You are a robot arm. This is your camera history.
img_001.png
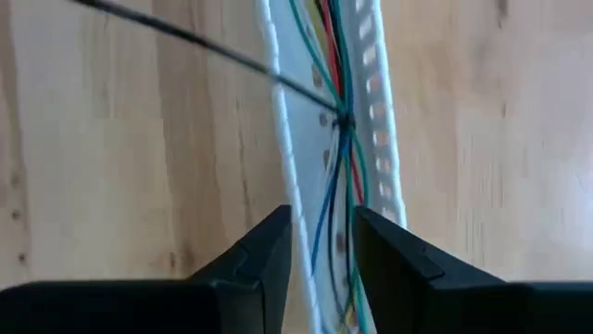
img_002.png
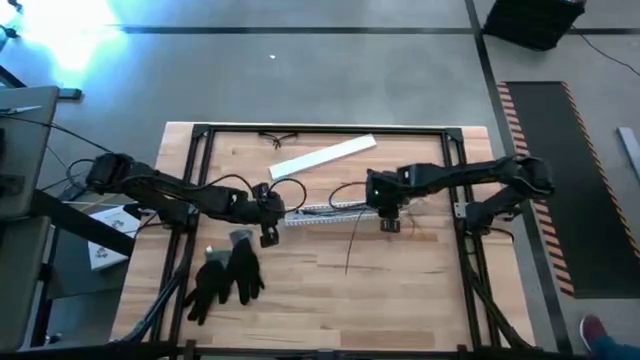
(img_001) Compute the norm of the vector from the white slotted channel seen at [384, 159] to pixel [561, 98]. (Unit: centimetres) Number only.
11.1

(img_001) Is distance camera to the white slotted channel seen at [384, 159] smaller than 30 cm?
yes

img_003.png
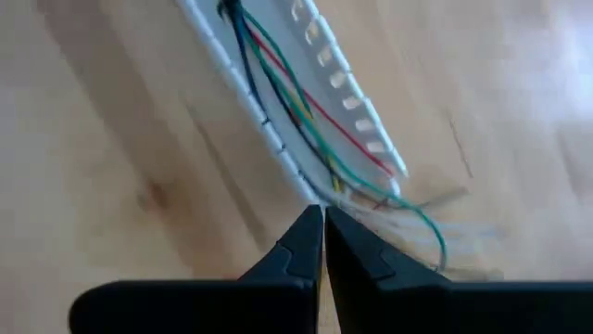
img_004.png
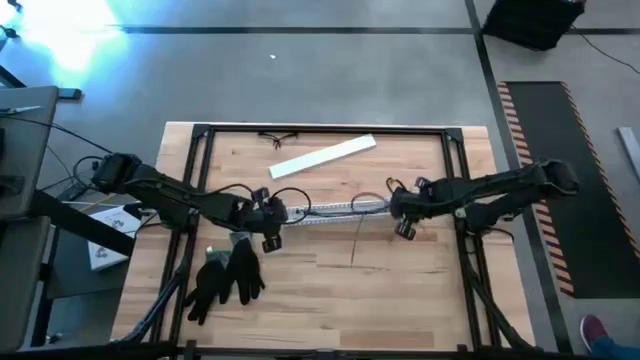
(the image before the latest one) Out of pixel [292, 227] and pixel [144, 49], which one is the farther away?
pixel [144, 49]

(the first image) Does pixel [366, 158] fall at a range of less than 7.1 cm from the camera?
no

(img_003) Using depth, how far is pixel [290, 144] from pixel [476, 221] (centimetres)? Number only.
13.4

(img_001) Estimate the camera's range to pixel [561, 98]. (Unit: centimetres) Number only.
17.6

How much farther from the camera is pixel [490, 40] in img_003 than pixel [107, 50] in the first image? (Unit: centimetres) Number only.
2.5

